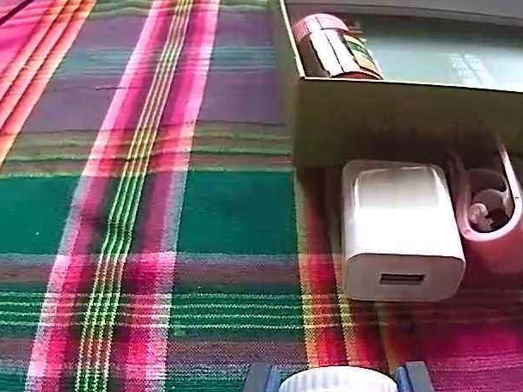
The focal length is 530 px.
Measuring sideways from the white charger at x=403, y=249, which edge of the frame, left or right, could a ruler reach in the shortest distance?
Right

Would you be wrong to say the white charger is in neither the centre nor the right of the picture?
Yes

